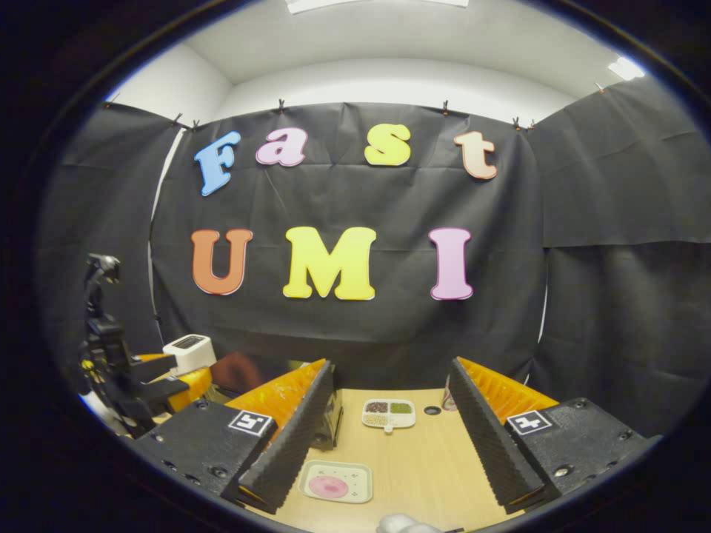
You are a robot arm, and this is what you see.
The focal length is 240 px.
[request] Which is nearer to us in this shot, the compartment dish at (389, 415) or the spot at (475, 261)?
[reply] The compartment dish at (389, 415)
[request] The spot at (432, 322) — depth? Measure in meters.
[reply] 0.837 m
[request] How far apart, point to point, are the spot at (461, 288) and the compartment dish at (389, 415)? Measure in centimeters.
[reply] 57.7 cm
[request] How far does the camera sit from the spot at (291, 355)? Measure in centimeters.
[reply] 86.5 cm
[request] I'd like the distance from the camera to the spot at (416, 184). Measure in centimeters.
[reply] 89.7 cm
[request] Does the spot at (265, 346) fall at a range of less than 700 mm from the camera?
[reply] No
